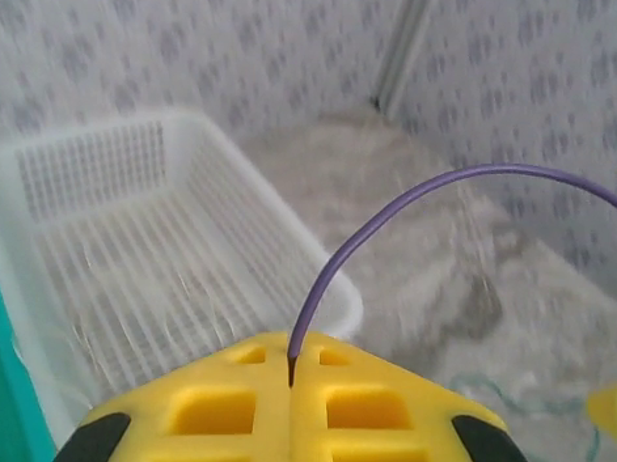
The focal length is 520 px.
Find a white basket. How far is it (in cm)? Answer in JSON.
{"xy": [147, 250], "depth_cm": 57.8}
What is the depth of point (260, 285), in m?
0.554
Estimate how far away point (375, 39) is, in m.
0.870
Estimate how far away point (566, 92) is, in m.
0.706
